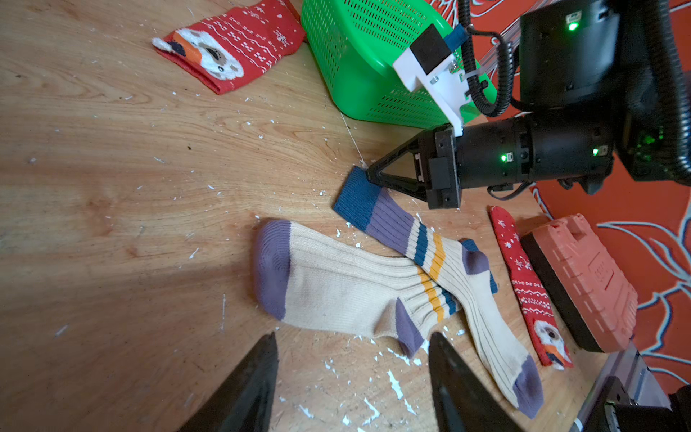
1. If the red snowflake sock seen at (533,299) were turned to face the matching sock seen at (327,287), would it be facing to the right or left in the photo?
Left.
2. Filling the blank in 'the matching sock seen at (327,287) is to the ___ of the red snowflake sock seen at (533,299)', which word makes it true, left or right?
Left.
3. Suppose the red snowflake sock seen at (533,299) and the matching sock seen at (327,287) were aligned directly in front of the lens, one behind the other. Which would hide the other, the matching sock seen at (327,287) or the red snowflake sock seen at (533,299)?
The matching sock.
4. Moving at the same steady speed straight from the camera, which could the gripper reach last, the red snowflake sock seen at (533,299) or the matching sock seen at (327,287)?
The red snowflake sock.
